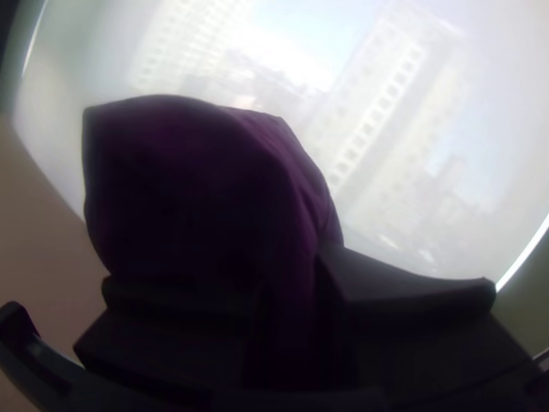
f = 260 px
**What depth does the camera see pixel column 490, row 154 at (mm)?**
412

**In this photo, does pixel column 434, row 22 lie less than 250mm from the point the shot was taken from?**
no

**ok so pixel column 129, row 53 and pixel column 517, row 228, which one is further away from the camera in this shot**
pixel column 129, row 53

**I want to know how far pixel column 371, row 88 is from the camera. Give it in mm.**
442

